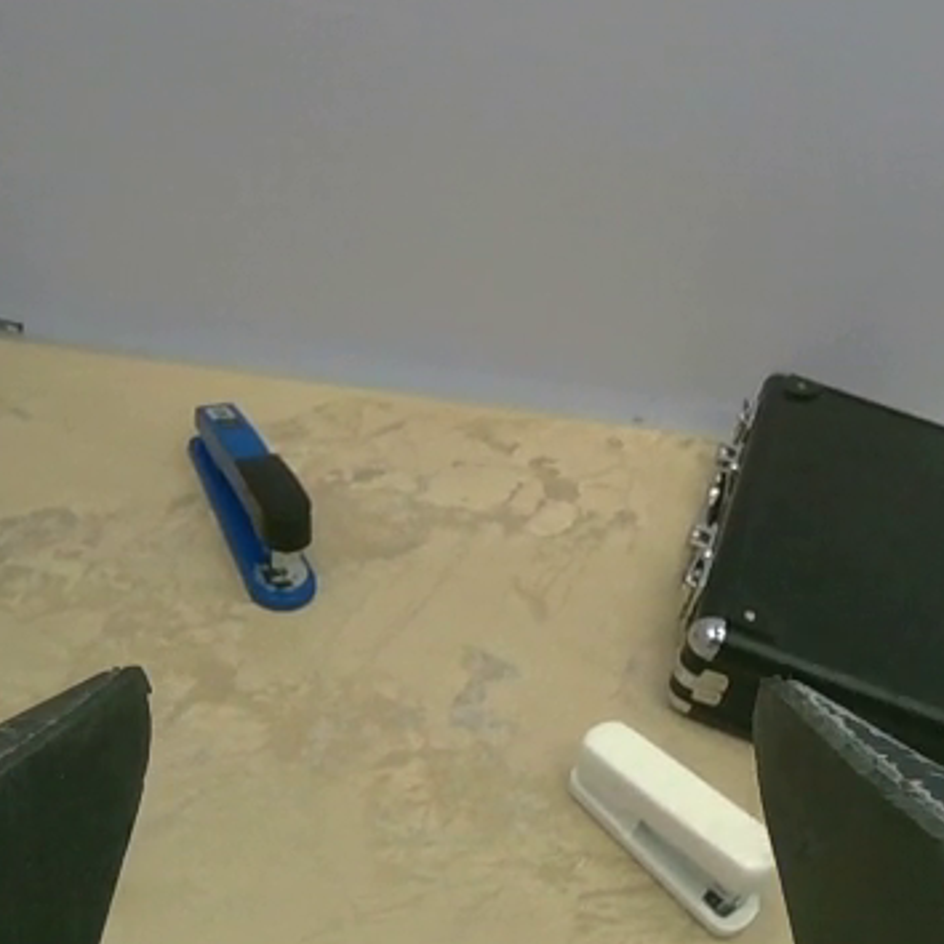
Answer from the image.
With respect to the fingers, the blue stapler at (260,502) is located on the left.
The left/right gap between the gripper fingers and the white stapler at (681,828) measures 83mm to the right.
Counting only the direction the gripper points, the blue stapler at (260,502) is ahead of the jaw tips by 285mm.
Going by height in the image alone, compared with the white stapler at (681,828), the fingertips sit higher.
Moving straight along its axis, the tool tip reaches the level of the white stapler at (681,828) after 119mm.
